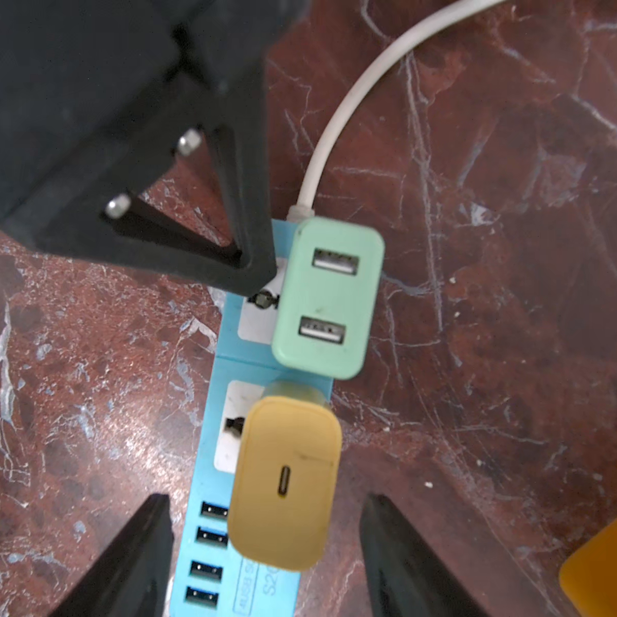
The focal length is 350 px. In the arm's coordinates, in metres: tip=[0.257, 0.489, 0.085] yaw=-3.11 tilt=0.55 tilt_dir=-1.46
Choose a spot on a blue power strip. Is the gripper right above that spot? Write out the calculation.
Blue power strip: pixel (223, 585)
Spot straight below the gripper: (267, 508)
Error right in the image ≈ -0.019 m
Error up in the image ≈ -0.046 m
Image right, in the arm's axes = (cos(yaw), sin(yaw)) = (cos(-3.11), sin(-3.11)) = (-1.000, -0.032)
Image up, in the arm's axes = (-sin(yaw), cos(yaw)) = (0.032, -1.000)
Move = error right × image right + error up × image up = -0.019 × (-1.000, -0.032) + (-0.046) × (0.032, -1.000) = (0.018, 0.047) m
New position = tip + move = (0.257, 0.489) + (0.018, 0.047) = (0.275, 0.536) m
Distance to move = √(0.018² + 0.047²) = 0.050 m
Lined up (within 0.02 m)? 0.050 ≥ 0.02, so no
